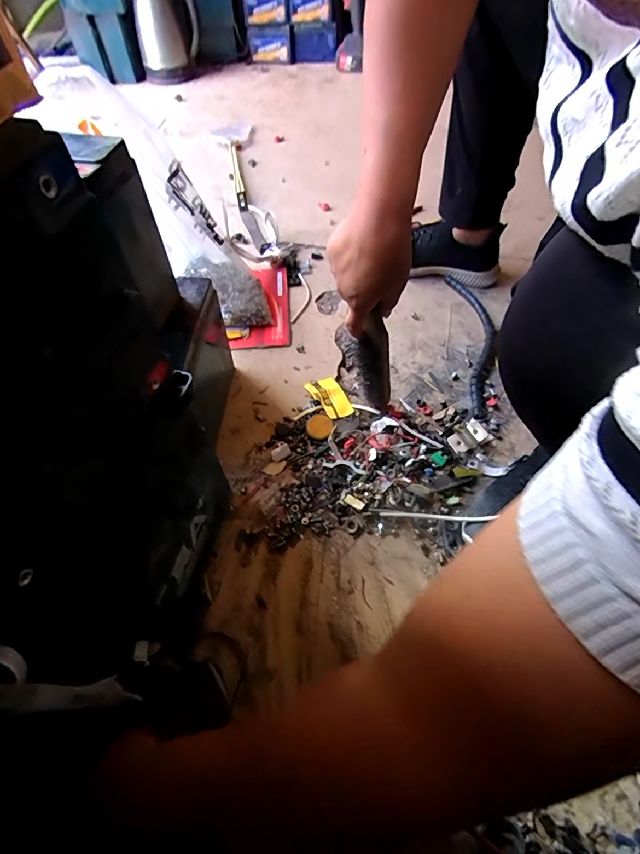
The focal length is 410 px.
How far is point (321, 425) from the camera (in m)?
0.569
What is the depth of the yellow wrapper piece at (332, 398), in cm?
61.6
